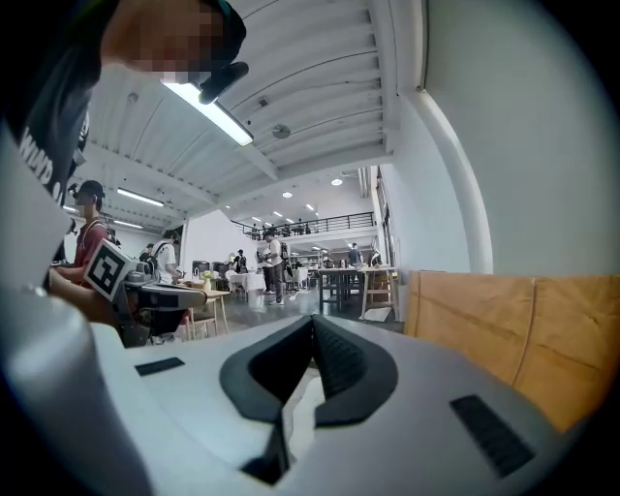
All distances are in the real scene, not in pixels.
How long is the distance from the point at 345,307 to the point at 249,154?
3.080 metres

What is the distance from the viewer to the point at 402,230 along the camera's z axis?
2089 mm

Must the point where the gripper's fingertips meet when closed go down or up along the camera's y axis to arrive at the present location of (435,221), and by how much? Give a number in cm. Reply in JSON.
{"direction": "up", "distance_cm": 23.4}

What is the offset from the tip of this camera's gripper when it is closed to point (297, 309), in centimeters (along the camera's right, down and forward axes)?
(-24.4, 128.7, 267.4)

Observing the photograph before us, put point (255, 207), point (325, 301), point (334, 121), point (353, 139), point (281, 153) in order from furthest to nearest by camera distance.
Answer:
point (255, 207), point (325, 301), point (281, 153), point (353, 139), point (334, 121)

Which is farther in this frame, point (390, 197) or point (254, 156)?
point (390, 197)

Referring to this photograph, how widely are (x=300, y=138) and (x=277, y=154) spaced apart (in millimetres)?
492

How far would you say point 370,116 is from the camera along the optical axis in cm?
142.6

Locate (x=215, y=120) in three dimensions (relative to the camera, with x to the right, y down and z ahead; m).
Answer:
(-0.976, -1.267, 1.067)

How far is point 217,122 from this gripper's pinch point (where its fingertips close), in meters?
1.904

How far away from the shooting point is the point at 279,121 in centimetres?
149.7

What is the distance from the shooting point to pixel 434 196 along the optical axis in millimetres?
922

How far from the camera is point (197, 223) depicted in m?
3.947

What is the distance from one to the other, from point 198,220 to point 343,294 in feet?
15.590

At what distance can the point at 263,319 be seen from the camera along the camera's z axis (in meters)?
2.330

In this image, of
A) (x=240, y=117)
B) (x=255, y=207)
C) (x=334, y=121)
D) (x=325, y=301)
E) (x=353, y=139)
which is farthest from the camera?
(x=255, y=207)

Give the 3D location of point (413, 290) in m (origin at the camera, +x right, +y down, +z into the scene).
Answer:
(1.161, 0.529, 1.399)

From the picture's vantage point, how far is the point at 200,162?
77.14 inches

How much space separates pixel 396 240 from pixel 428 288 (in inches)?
67.78

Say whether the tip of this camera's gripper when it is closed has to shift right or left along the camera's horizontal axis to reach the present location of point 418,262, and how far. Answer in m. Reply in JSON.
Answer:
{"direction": "right", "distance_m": 1.262}

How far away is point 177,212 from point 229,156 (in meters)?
3.443

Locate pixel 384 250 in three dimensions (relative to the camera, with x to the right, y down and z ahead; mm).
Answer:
(2943, 282, 5419)

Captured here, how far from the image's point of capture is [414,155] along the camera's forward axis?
1119 millimetres

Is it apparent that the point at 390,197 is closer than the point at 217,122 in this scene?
No

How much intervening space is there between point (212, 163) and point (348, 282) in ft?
11.003

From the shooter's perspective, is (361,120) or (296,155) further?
(296,155)

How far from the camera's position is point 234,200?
9.838ft
